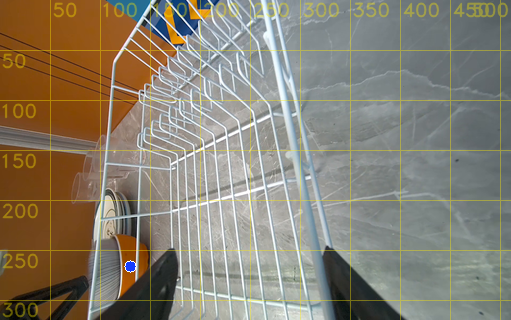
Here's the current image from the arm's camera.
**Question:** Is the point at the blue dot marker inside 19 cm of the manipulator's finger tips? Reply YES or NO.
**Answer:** NO

